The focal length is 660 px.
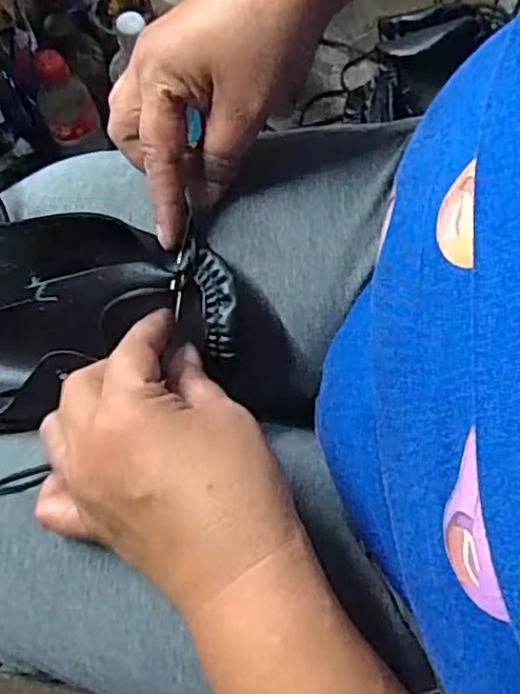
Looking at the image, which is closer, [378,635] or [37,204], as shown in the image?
[378,635]

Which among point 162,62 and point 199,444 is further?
point 162,62

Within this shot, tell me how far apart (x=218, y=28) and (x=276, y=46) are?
2.6 cm

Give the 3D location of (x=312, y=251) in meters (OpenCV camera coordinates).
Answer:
(0.025, -0.047, 0.321)

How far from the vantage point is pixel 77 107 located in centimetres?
70.5

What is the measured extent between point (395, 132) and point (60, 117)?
1.561 feet

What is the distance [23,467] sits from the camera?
0.310 meters

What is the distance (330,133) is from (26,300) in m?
0.186

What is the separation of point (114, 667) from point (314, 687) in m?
0.123

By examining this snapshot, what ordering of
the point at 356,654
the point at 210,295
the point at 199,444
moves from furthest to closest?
the point at 210,295
the point at 199,444
the point at 356,654

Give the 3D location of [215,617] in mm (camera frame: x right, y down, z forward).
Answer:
(-16, 92, 225)

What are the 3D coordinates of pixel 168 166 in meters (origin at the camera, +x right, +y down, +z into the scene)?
(-0.042, -0.082, 0.296)

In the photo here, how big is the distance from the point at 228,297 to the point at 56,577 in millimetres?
148

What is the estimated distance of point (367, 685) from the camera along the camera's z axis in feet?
0.697

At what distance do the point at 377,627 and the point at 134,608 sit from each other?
0.105 m

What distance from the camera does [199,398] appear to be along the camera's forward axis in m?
0.270

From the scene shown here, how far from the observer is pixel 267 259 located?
1.061ft

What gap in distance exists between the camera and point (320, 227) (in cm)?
32.3

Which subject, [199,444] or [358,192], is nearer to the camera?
[199,444]

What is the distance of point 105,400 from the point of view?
0.810ft

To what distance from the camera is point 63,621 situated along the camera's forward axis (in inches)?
11.45

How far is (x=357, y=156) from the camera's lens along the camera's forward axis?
0.339 metres

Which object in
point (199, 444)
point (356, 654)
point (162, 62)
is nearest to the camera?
point (356, 654)
